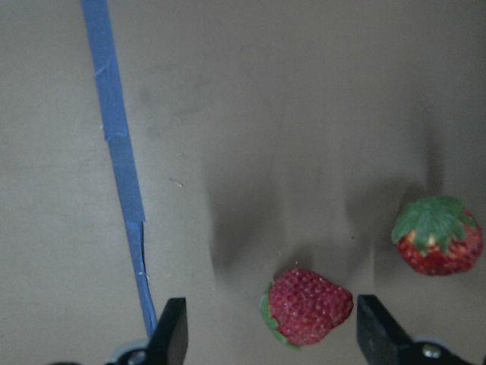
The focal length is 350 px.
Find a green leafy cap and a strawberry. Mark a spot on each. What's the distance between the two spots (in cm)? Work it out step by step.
Green leafy cap: at (436, 217), depth: about 13.4 cm
Strawberry: at (436, 235), depth: about 13.2 cm
Offset in the image plane: about 0.7 cm
Depth offset = 13.4 - 13.2 = 0.2 cm
Total distance = sqrt(offset in the image plane^2 + depth offset^2) = sqrt(0.7^2 + 0.2^2) = 0.7 cm
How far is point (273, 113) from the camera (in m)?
0.143
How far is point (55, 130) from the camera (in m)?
0.149
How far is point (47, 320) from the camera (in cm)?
18.1
